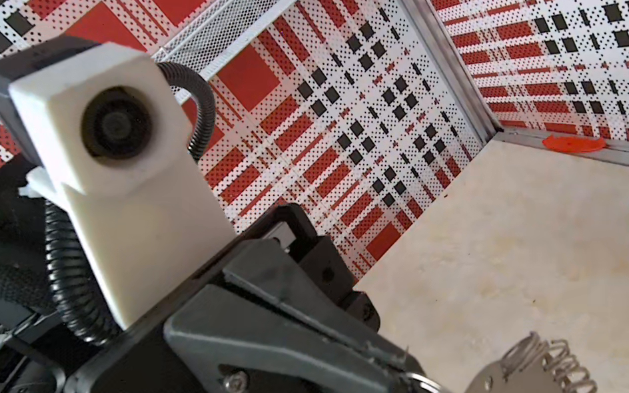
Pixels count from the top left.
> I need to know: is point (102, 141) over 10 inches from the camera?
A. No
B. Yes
A
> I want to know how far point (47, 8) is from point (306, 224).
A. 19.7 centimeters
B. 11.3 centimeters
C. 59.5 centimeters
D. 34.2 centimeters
C
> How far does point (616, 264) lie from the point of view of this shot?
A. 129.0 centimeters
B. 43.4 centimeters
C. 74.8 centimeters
B
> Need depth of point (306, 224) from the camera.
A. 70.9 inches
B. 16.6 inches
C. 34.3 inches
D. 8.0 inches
D
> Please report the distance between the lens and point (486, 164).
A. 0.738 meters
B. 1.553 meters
A
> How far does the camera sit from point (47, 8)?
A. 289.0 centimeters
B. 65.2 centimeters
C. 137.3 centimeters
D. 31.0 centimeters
B
